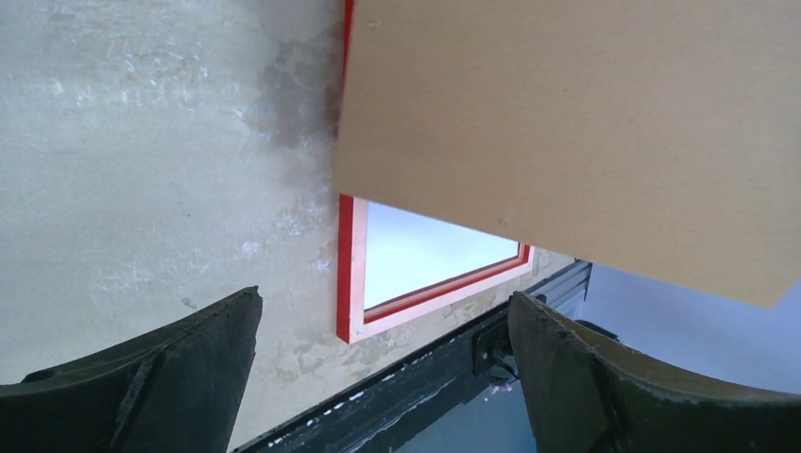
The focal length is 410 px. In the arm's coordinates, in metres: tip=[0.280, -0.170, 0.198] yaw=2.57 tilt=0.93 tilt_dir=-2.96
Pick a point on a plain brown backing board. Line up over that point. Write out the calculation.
Plain brown backing board: pixel (579, 126)
Where the gripper would land: (205, 215)
Error right in the picture: about 0.143 m
Error up in the picture: about 0.060 m
Picture right, in the arm's axes = (cos(yaw), sin(yaw)) = (cos(2.57), sin(2.57)) = (-0.841, 0.541)
Picture up, in the arm's axes = (-sin(yaw), cos(yaw)) = (-0.541, -0.841)
Move = error right * picture right + error up * picture up = 0.143 * (-0.841, 0.541) + 0.060 * (-0.541, -0.841) = (-0.153, 0.027) m
New position = tip + move = (0.280, -0.170) + (-0.153, 0.027) = (0.127, -0.143) m
Length of the move = sqrt((-0.153)^2 + 0.027^2) = 0.155 m
Lined up to begin with (within 0.02 m)? 0.155 >= 0.02, so no
